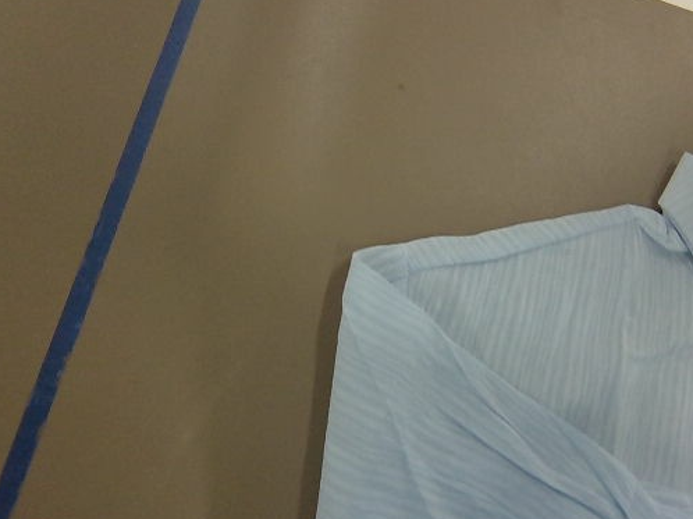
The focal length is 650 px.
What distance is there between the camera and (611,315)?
345 mm

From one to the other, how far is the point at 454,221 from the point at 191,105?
0.15 m

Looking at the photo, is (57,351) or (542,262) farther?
(542,262)

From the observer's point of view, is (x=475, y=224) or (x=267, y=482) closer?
(x=267, y=482)

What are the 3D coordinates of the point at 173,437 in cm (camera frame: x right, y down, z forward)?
(-7.8, 8.0, 29.1)

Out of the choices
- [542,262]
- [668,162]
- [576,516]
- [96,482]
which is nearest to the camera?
[96,482]

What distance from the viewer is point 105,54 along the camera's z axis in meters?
0.33

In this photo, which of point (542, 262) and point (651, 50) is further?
point (651, 50)

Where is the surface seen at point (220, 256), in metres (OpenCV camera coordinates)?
(-0.061, -0.001, 0.316)

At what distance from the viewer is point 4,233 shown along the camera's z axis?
0.30 m

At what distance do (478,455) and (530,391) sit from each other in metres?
0.04

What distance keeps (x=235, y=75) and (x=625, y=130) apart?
0.22m

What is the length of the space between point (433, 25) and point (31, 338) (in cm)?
26.5

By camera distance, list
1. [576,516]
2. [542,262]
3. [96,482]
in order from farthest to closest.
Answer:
[542,262]
[576,516]
[96,482]

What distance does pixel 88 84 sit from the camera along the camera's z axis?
326mm

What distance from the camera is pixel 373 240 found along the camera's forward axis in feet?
1.09

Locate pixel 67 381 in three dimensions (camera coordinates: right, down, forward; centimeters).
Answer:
(-12.4, 5.4, 29.0)

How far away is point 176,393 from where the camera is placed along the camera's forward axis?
0.30 m

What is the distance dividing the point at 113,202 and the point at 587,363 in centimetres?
25.3

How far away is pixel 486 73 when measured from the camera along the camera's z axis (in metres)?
0.37

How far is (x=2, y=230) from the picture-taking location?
0.30m

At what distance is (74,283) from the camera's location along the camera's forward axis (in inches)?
11.88

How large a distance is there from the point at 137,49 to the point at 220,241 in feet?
0.36
